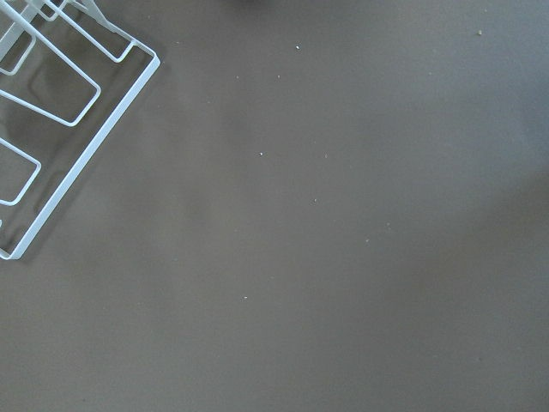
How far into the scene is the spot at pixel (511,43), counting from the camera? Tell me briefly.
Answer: About 15.0 inches.
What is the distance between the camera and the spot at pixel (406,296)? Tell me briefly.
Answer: Roughly 13.9 inches from the viewpoint.
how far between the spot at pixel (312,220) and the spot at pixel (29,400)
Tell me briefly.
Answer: Just about 11.5 inches.
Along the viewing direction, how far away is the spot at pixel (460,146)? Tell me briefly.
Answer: Approximately 14.5 inches.
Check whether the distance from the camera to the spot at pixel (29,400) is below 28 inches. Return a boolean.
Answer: True
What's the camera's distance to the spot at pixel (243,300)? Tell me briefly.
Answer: About 13.9 inches from the camera.
